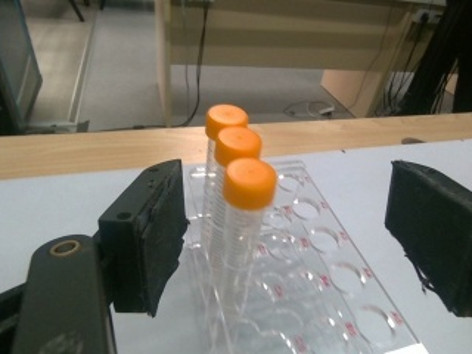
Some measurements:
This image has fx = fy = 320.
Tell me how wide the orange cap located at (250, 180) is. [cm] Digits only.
1.9
